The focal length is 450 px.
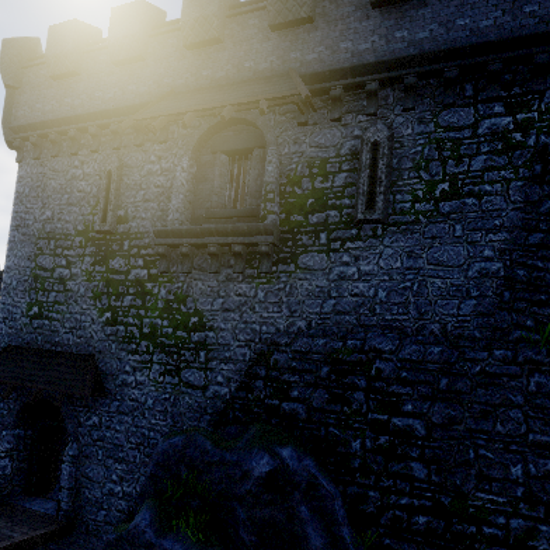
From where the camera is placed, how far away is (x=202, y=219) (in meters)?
15.1

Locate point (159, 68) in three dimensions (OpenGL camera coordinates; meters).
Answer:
(-3.83, 6.71, -16.16)

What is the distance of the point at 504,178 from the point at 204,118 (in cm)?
929

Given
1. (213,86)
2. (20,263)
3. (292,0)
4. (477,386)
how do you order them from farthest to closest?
(20,263), (213,86), (292,0), (477,386)

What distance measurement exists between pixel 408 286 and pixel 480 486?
4958 millimetres

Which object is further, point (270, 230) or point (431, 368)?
point (270, 230)

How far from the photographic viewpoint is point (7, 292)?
693 inches

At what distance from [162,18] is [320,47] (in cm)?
681

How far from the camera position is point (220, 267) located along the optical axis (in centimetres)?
1391

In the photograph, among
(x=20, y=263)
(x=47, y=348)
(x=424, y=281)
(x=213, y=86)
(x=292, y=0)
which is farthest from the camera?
(x=20, y=263)

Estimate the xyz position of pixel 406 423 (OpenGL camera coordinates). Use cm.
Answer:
(307, -349, -1007)

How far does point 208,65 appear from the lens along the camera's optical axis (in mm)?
15294

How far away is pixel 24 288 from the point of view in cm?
1727

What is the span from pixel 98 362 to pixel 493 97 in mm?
13873

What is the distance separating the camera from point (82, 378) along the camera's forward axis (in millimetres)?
14539

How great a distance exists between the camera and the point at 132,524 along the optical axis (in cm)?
908

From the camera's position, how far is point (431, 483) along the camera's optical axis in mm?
9442

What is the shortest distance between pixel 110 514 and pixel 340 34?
15.9 meters

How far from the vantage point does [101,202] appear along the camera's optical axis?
1634cm

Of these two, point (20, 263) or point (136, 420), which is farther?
point (20, 263)

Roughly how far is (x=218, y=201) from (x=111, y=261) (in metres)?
4.31

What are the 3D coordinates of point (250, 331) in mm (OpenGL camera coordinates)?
(-715, -1711, -12999)

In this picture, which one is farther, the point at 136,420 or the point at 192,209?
the point at 192,209
